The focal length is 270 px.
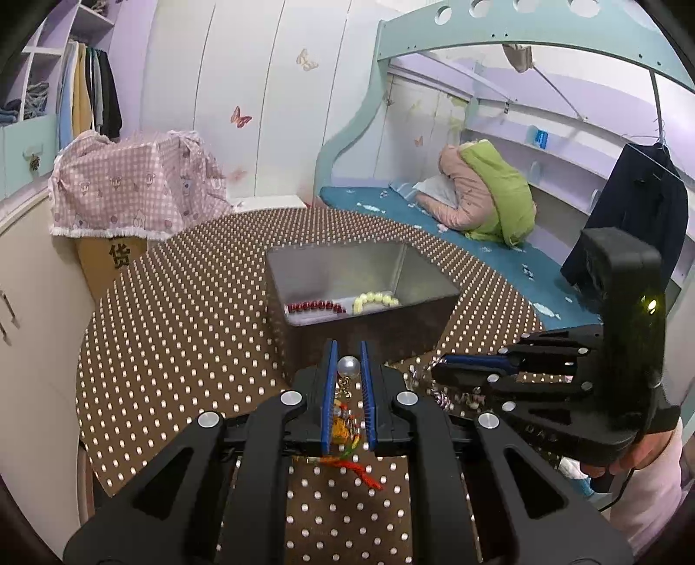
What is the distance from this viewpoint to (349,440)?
153 millimetres

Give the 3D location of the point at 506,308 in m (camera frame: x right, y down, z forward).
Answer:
(0.213, 0.038, 0.311)

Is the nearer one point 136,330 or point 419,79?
point 136,330

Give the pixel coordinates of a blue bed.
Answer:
[486, 257]

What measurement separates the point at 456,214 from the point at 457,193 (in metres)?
0.128

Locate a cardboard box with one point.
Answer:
(110, 260)

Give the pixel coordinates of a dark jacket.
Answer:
(639, 208)

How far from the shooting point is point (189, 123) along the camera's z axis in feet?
3.594

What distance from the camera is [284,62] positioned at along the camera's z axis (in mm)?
1099

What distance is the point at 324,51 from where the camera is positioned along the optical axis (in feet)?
3.698

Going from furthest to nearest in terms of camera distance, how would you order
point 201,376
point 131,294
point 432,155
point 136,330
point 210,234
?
point 432,155 → point 210,234 → point 131,294 → point 136,330 → point 201,376

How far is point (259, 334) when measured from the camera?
0.225 metres

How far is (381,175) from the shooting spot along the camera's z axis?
68.71 inches

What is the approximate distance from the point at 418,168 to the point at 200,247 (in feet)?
5.970

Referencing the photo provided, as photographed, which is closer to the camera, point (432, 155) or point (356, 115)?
point (356, 115)

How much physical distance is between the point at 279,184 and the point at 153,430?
1.600m

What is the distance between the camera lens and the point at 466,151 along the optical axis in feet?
4.137

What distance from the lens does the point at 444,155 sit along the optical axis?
139.2 centimetres

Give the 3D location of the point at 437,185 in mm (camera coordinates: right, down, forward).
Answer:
(532, -561, 1456)

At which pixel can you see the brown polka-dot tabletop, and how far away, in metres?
(182,313), 0.226 metres

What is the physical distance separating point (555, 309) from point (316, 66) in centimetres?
173.5
